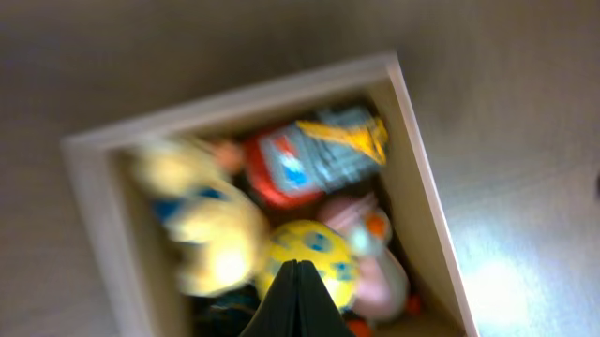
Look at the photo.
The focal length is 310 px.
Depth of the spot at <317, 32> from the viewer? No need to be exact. approximately 11 inches
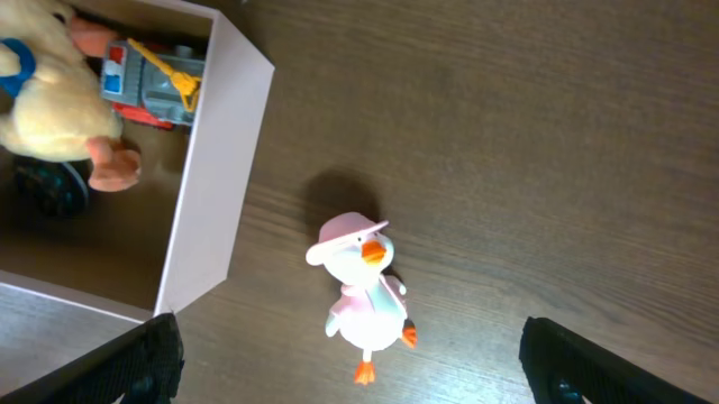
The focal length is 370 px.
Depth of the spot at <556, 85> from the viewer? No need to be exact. approximately 11 inches
